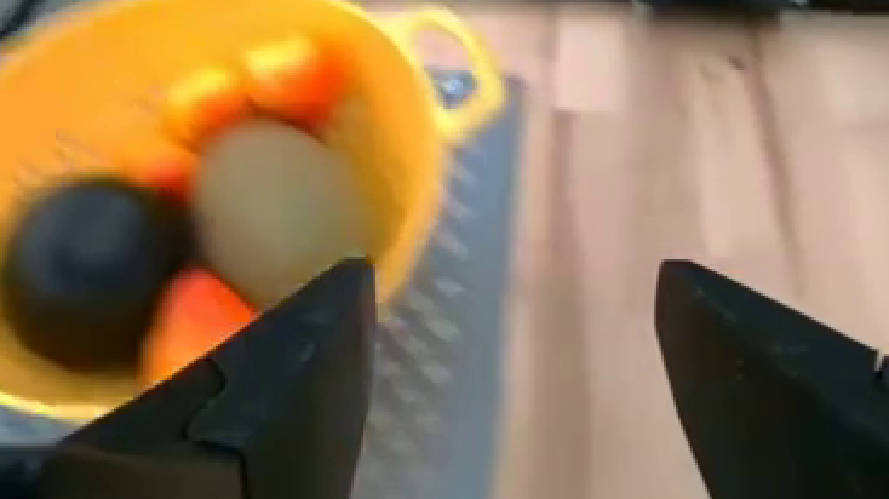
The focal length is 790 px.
[request] Is the width of the dark ball at x=100, y=243 above 6 centimeters? (Y/N)
[reply] N
[request] please estimate depth for the dark ball at x=100, y=243
[reply] 21.3 centimeters
